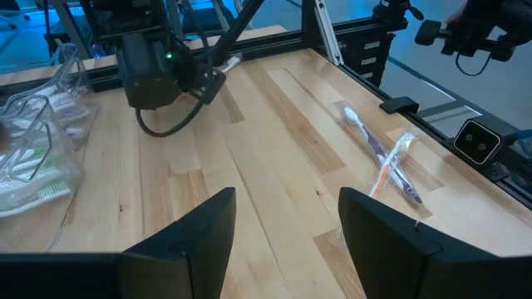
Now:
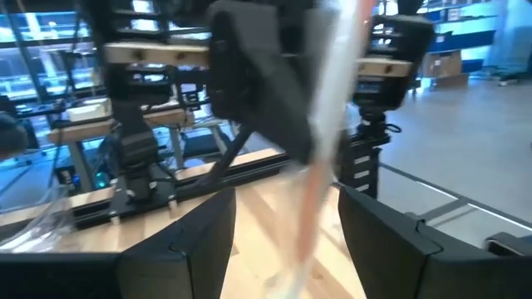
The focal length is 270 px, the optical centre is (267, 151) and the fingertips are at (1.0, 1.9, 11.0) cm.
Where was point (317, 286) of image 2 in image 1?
[311, 148]
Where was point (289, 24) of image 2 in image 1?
out of view
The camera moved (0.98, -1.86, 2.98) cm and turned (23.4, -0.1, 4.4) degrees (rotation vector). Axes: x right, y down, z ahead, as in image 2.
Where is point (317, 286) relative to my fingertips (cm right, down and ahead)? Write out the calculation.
Same point in image 1: (311, 148)
Lens distortion: small
Corrected for the turn = (311, 148) rotated by (-23.4, 0.1, -4.4) degrees = (319, 260)
Disparity in y = 260 - 286 = -26 px
Pixels from centre = 260 - 151 = 109 px
Depth = (focal length * move down - pixels from centre * move ahead) / disparity = (270 * (-1.86) - 109 * 2.98) / (-26) = (-502.2 - 324.82) / (-26) = -827.02 / (-26) = 31.8 cm
Right of the camera = (x - centre x) * depth / focal length = (317 - 267) * 31.8 / 270 = 5.9 cm
Down from the camera = (y - centre y) * depth / focal length = (286 - 151) * 31.8 / 270 = 15.9 cm
Offset = (right, down, depth) - fingertips = (5.9, 15.9, 31.8) - (1.0, 1.9, 11.0) = (4.9, 14.0, 20.8) cm
Would the fingertips close on that exact spot? no
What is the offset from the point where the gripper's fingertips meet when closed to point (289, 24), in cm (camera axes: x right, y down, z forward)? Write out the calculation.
Same point in image 1: out of view, so can't triangulate
Depth by eye ≈ 14.3 cm
Right of the camera = (x - centre x) * depth / focal length = (289 - 267) * 14.3 / 270 = 1.2 cm
Down from the camera = (y - centre y) * depth / focal length = (24 - 151) * 14.3 / 270 = -6.7 cm
Offset = (right, down, depth) - fingertips = (1.2, -6.7, 14.3) - (1.0, 1.9, 11.0) = (0.2, -8.6, 3.3) cm
Would the fingertips close on that exact spot? no
